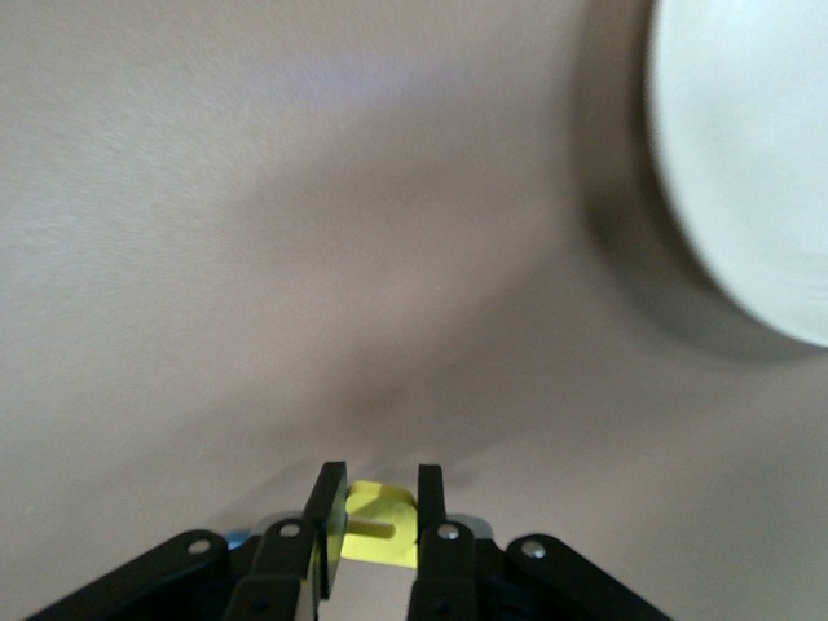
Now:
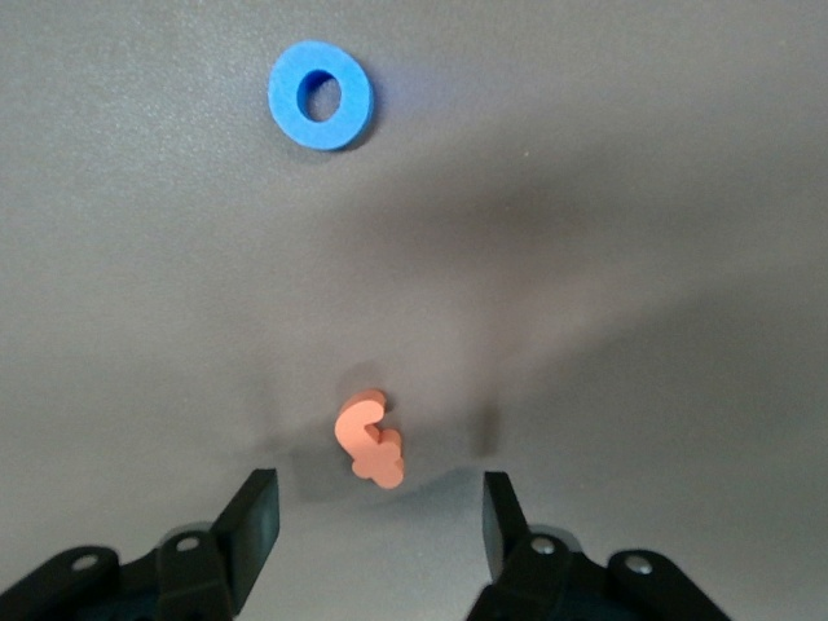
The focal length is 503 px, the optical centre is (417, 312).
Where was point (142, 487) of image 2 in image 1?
out of view
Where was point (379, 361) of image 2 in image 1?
out of view
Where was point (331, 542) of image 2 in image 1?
out of view
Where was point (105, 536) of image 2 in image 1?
out of view
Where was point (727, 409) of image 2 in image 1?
out of view
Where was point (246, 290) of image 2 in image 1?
out of view
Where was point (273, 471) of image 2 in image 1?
on the gripper
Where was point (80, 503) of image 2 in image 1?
out of view
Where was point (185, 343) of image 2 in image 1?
out of view
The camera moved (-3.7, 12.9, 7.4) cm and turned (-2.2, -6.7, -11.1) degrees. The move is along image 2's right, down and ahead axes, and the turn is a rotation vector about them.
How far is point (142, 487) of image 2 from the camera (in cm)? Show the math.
Same point in image 1: out of view, so can't triangulate
Depth ≈ 16.7 cm
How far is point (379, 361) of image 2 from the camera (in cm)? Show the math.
Same point in image 1: out of view, so can't triangulate
Depth ≈ 15.2 cm
